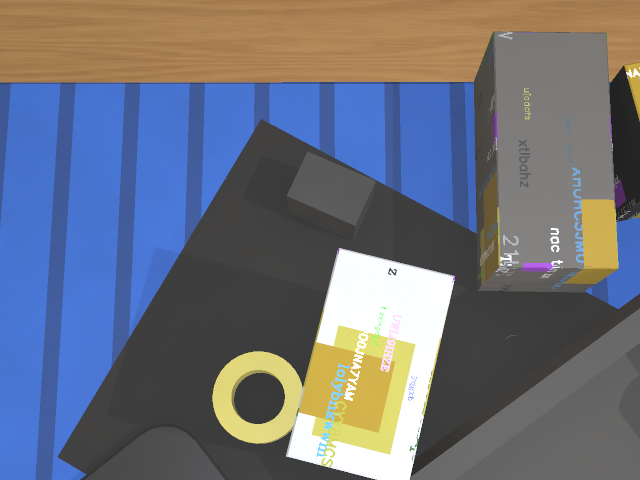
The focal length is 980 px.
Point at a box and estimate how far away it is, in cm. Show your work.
Location: (544, 163)
Endpoints: (543, 32), (548, 291)
Size in the image = sqrt((548 - 543)^2 + (291 - 32)^2) = 259 px
True size: about 15.5 cm
Depth = focal length * true size / size in the image = 980 * 15.5 / 259 = 58.6 cm
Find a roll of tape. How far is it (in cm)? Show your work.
Location: (232, 382)
Endpoints: (245, 441), (267, 352)
Size in the image = sqrt((267 - 245)^2 + (441 - 352)^2) = 92 px
True size: about 5.4 cm
Depth = focal length * true size / size in the image = 980 * 5.4 / 92 = 57.5 cm
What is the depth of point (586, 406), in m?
0.60
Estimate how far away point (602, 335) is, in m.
0.49
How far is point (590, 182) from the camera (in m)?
0.55
